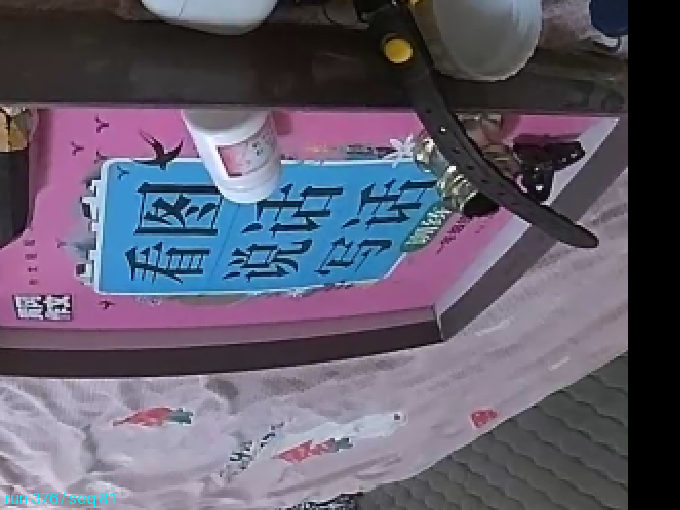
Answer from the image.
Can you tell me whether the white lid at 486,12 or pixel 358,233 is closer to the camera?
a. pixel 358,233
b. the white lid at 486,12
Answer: b.
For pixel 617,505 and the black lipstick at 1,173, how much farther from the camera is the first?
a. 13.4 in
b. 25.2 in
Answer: b.
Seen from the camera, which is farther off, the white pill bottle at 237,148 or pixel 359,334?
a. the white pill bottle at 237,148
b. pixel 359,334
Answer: b.
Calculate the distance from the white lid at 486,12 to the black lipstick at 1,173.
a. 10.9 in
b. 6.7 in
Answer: b.
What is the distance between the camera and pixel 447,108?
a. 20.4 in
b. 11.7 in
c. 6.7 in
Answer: c.
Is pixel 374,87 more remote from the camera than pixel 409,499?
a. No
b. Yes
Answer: a.
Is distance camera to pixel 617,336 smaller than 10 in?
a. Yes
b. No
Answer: b.
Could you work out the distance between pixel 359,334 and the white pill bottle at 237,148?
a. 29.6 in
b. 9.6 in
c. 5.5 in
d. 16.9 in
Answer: b.
